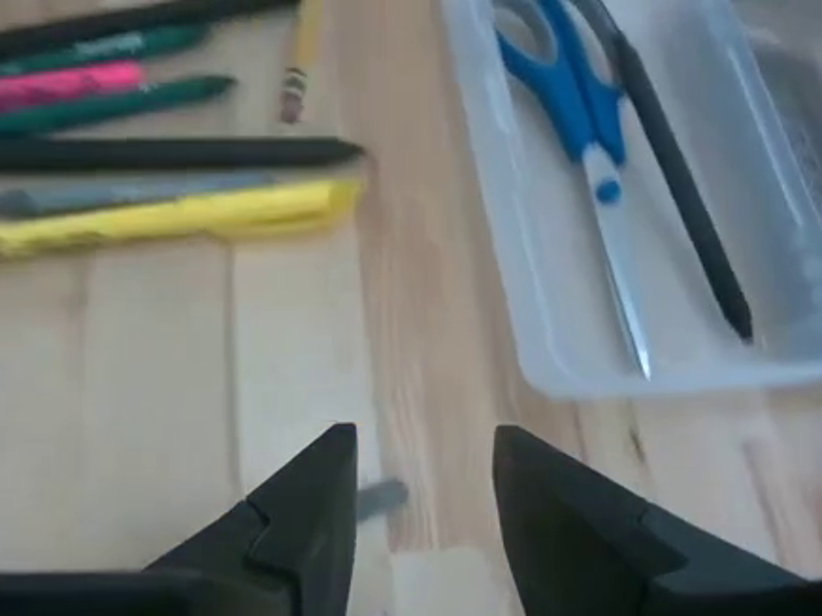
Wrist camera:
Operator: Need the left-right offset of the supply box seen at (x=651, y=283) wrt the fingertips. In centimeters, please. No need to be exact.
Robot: right 11
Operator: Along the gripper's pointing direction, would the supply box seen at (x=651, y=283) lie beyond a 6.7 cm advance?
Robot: yes
